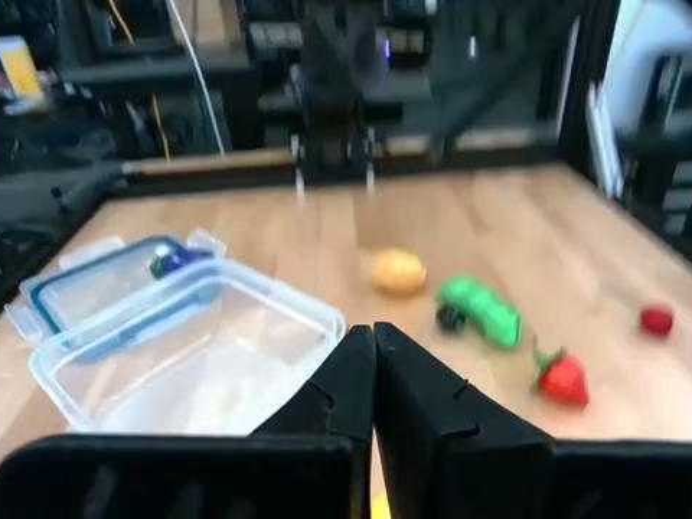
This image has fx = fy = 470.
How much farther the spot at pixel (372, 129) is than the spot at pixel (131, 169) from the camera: 18.8 centimetres.
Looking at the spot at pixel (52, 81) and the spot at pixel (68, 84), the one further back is the spot at pixel (52, 81).
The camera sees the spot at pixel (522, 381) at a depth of 35.6 centimetres.
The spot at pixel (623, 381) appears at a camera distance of 35.0 centimetres.
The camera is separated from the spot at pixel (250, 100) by 97.3 centimetres.
